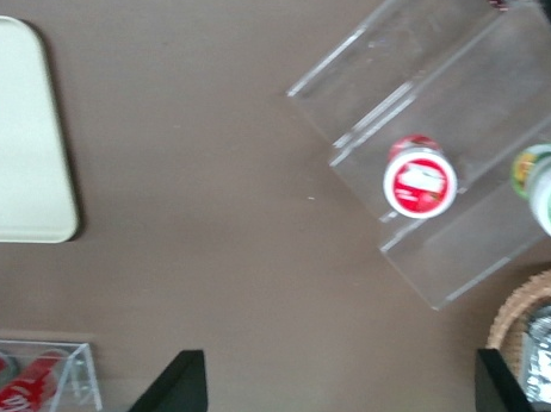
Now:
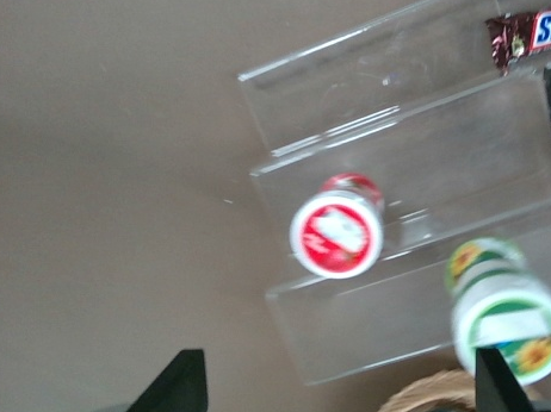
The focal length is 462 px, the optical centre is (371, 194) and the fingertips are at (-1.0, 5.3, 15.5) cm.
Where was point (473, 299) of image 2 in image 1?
[541, 187]
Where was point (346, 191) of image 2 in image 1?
[413, 148]
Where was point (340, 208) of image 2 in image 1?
[416, 162]
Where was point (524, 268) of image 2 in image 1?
out of view
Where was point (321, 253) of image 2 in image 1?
[413, 201]
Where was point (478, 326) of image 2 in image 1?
out of view
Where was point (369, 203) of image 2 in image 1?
[434, 150]
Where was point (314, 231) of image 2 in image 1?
[402, 186]
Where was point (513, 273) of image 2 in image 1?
out of view
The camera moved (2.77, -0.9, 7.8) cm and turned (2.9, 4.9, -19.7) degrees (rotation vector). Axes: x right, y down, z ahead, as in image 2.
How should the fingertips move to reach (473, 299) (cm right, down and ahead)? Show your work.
Same point in image 1: (541, 187)
Lens distortion: small
With the camera's turn undone = (541, 187) rotated by (-2.9, -4.9, 19.7) degrees = (487, 260)
Shift in y = 260 - 299 = -39 px
Pixels from centre = 260 - 194 = 66 px
Depth = (focal length × move down - pixels from centre × move ahead) / shift = (462 × (-0.9) - 66 × 7.8) / (-39) = (-415.8 - 514.8) / (-39) = -930.6 / (-39) = 23.9 cm
Right of the camera = (x - centre x) × depth / focal length = (473 - 371) × 23.9 / 462 = 5.3 cm
Down from the camera = (y - centre y) × depth / focal length = (299 - 194) × 23.9 / 462 = 5.4 cm
Offset = (right, down, depth) - fingertips = (5.3, 5.4, 23.9) - (-1.0, 5.3, 15.5) = (6.3, 0.1, 8.4) cm
Between the fingers? no
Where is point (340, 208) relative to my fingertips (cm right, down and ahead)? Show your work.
Same point in image 1: (416, 162)
Lens distortion: small
With the camera's turn undone = (416, 162) rotated by (-2.9, -4.9, 19.7) degrees = (381, 195)
Shift in x = 381 - 340 = 41 px
Pixels from centre = 381 - 371 = 10 px
Depth = (focal length × move right - pixels from centre × move ahead) / shift = (462 × 2.77 - 10 × 7.8) / 41 = (1279.74 - 78) / 41 = 1201.74 / 41 = 29.3 cm
Right of the camera = (x - centre x) × depth / focal length = (340 - 371) × 29.3 / 462 = -2.0 cm
Down from the camera = (y - centre y) × depth / focal length = (208 - 194) × 29.3 / 462 = 0.9 cm
Offset = (right, down, depth) - fingertips = (-2.0, 0.9, 29.3) - (-1.0, 5.3, 15.5) = (-1.0, -4.4, 13.8) cm
Between the fingers? no
